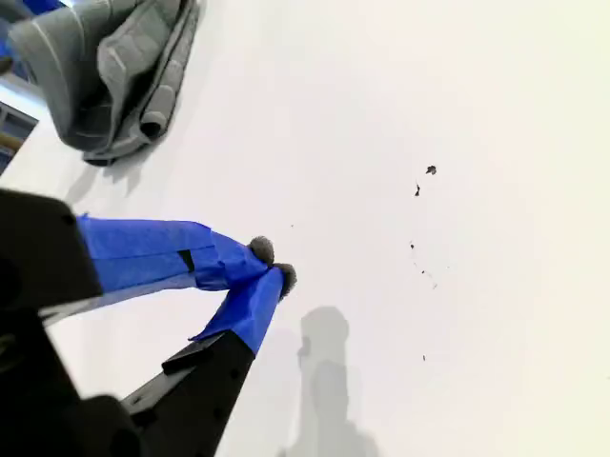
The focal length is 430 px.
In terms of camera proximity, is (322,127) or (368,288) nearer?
(368,288)

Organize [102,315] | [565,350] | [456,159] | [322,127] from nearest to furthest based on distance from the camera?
1. [565,350]
2. [456,159]
3. [322,127]
4. [102,315]

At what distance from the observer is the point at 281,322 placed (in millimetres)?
177

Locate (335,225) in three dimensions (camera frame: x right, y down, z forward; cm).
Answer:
(1.1, -0.1, 17.6)

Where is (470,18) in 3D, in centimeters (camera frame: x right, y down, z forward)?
(6.2, -8.1, 16.7)

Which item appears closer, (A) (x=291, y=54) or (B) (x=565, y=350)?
(B) (x=565, y=350)

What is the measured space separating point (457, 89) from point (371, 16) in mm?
79

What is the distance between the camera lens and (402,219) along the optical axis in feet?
0.507

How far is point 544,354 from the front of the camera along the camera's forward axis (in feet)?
0.359

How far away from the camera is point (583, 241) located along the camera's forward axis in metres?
0.113

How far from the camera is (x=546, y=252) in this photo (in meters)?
0.118

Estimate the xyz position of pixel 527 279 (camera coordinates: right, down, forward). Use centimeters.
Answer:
(6.0, 1.4, 11.9)

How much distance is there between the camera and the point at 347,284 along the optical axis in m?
0.161

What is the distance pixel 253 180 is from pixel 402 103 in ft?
0.297

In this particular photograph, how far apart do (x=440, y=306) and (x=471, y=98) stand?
75 millimetres

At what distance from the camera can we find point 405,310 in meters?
0.140

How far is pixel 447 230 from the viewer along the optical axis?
141 millimetres

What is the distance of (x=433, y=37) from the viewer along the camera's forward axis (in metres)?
0.177

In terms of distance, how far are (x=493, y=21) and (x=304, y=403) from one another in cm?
15.5

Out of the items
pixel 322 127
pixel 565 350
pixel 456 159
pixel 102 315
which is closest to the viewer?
pixel 565 350

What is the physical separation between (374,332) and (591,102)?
0.095 meters

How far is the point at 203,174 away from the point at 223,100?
58 mm

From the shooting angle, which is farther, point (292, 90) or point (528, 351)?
point (292, 90)
